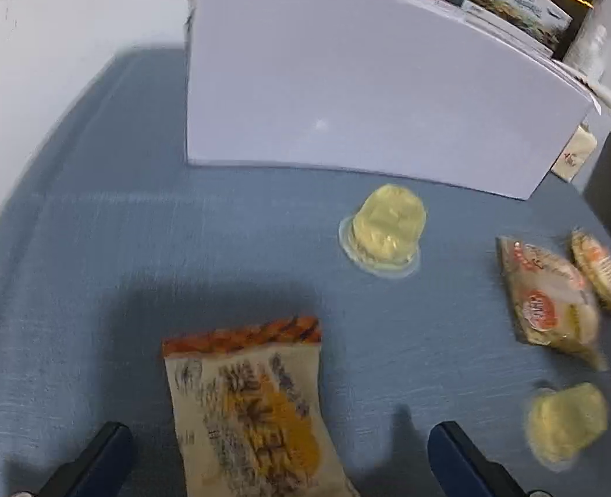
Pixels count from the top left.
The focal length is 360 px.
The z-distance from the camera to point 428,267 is 7.3 in.
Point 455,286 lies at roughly 7.1 in from the camera.
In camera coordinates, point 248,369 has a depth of 4.7 in.
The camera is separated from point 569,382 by 6.2 in.
